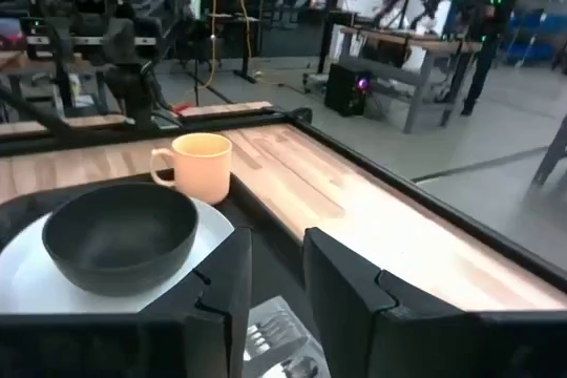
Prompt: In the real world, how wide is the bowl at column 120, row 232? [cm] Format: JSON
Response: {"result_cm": 14.4}

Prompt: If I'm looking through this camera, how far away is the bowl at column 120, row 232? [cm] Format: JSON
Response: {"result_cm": 40.0}

